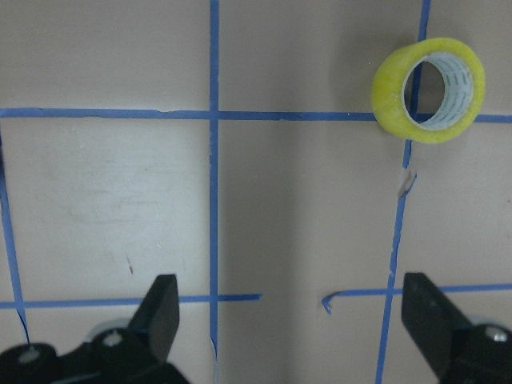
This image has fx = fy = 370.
[INFO] sideways alignment to the tape at x=459, y=67 (m): right by 0.196
[INFO] Tool tip up/down in camera frame to the tape at x=459, y=67: up
[INFO] the tape at x=459, y=67 along-axis offset from fingertips (m): 0.281
